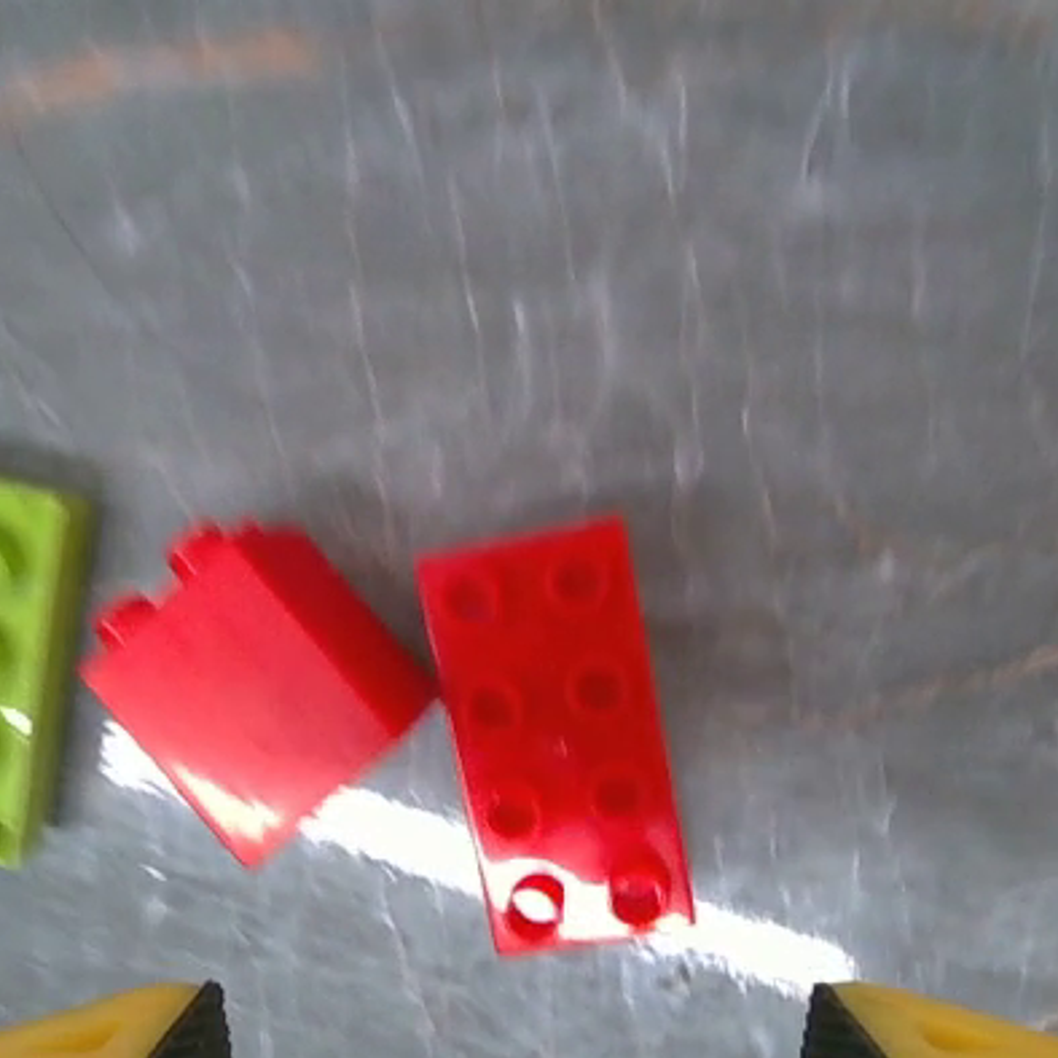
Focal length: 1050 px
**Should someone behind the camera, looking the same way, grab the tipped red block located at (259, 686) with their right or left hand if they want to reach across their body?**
right

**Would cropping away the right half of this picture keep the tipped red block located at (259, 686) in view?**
yes

